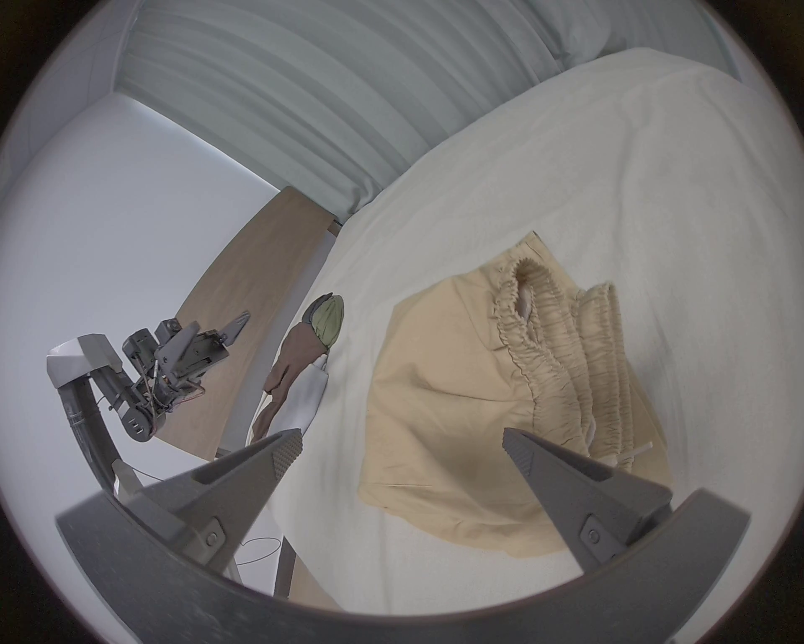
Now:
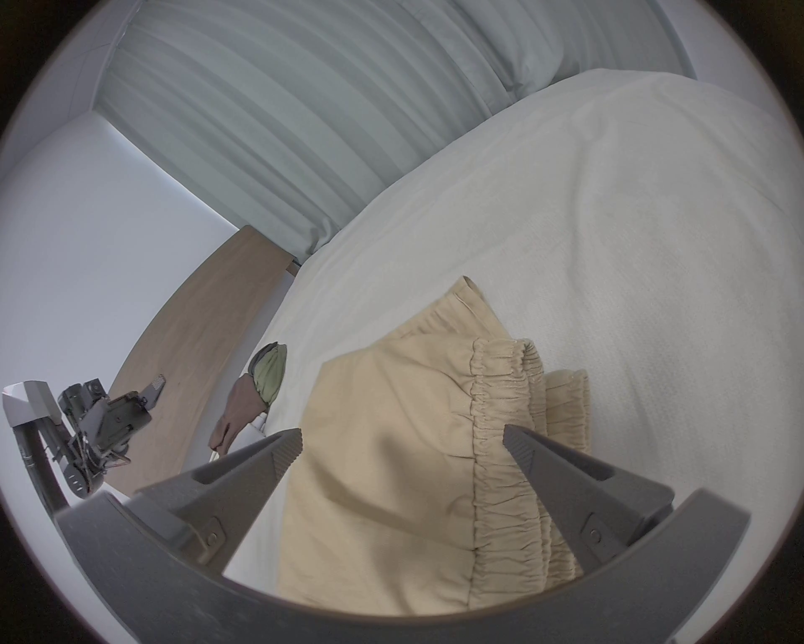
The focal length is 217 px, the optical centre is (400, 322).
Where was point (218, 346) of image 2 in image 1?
[266, 301]
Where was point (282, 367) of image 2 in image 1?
[340, 314]
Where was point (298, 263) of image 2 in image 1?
[339, 223]
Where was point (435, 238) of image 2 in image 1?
[497, 199]
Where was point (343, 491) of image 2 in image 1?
[439, 392]
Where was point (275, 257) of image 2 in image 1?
[316, 217]
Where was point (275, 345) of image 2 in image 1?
[330, 295]
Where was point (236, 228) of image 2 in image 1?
[277, 189]
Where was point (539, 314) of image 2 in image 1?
[591, 263]
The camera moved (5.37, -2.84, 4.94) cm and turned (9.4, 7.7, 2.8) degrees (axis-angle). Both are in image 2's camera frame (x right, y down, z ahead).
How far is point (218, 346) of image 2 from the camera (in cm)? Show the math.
In image 1: (266, 301)
Lens distortion: too large to triangulate
Depth by eye ≈ 80.5 cm
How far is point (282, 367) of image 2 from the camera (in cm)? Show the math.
In image 1: (340, 314)
Lens distortion: too large to triangulate
Depth by eye ≈ 47.0 cm
